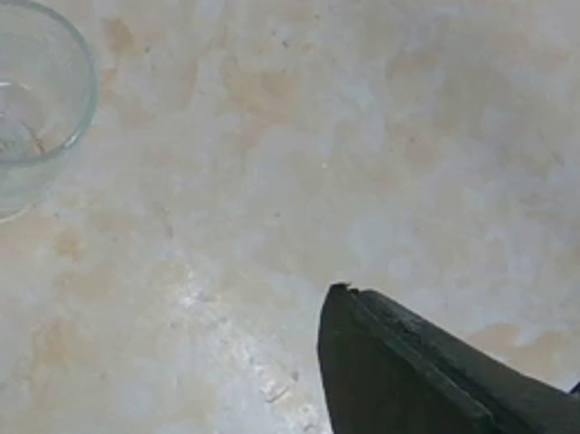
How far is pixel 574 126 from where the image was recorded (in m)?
0.559

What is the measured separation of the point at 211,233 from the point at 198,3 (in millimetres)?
123

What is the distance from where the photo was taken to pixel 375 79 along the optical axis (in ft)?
1.724

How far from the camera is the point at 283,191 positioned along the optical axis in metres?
0.492

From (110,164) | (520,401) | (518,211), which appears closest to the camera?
(520,401)

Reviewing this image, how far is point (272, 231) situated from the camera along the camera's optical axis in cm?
48.4

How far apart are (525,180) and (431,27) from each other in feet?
0.307

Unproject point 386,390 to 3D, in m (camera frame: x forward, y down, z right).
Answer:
(0.128, 0.022, 0.011)

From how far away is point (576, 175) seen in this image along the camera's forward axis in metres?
0.551

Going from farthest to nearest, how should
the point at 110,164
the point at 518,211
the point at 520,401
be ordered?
the point at 518,211 > the point at 110,164 > the point at 520,401

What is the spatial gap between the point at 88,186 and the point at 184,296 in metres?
0.069

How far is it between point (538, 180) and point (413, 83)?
3.19 inches

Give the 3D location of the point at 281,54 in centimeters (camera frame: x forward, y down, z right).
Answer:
(51.1, -8.4, -0.6)

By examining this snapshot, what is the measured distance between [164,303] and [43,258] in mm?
61

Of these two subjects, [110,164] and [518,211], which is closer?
[110,164]

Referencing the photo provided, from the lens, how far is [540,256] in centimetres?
53.1

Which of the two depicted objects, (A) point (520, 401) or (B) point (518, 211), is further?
(B) point (518, 211)

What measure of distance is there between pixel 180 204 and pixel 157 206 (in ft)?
0.037

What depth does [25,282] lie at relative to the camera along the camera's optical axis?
1.429ft

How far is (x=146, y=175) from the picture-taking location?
1.540 feet

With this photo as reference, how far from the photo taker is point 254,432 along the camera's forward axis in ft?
1.496

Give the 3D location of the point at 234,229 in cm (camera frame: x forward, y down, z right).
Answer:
(47.8, 0.6, -2.9)

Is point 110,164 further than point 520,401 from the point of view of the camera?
Yes
